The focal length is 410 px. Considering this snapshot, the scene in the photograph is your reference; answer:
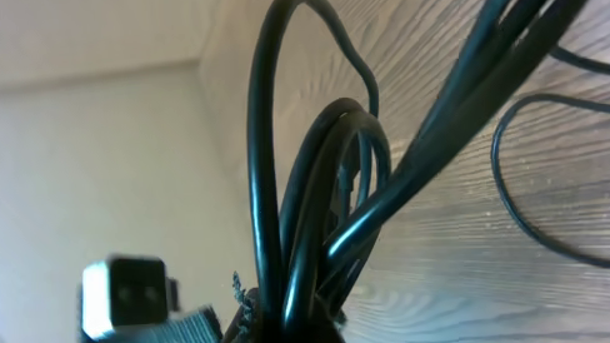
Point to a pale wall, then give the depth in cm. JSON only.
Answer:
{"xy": [49, 152], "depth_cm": 85.3}

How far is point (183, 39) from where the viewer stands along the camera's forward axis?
0.840m

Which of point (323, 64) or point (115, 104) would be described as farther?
point (115, 104)

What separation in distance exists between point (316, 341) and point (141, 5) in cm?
74.3

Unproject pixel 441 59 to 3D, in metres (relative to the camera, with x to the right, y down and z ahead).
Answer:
(0.111, -0.092, 0.331)

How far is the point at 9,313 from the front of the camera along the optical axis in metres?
0.777

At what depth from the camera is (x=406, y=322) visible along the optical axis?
1.632 feet

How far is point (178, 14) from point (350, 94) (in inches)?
17.79

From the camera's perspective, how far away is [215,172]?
98.9 cm

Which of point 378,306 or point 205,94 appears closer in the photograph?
point 378,306

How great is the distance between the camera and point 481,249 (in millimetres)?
357

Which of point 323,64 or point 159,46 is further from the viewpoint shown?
point 159,46

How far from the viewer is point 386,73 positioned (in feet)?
1.301

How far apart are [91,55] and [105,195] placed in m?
0.299

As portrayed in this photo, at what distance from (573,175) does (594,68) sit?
0.070m

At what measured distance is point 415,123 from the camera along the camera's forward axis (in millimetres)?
382

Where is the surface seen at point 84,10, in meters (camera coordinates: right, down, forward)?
(-0.361, -0.263, 0.645)

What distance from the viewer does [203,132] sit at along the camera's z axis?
0.996 m
